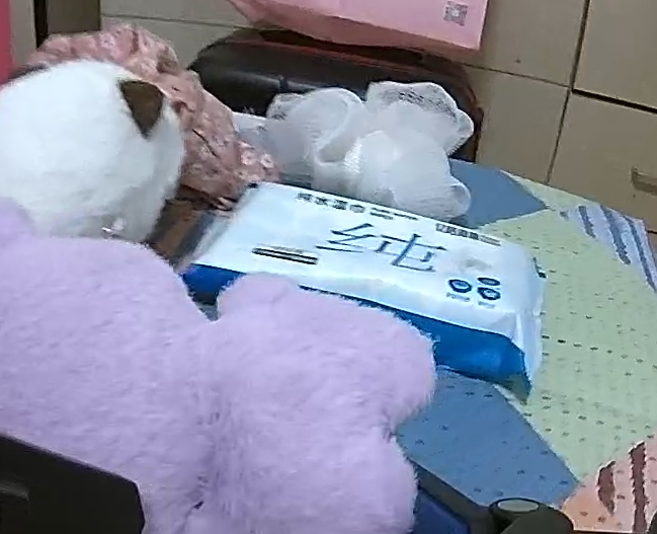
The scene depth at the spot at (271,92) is eighty-seven centimetres.
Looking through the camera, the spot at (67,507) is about nine centimetres away.
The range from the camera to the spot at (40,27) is ninety centimetres.
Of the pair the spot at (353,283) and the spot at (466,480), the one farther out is the spot at (353,283).
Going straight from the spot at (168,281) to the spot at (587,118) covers one hundred three centimetres.
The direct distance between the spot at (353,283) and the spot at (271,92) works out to sixty-six centimetres.
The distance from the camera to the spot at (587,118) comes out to one hundred five centimetres.
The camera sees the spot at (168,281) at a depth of fourteen centimetres.
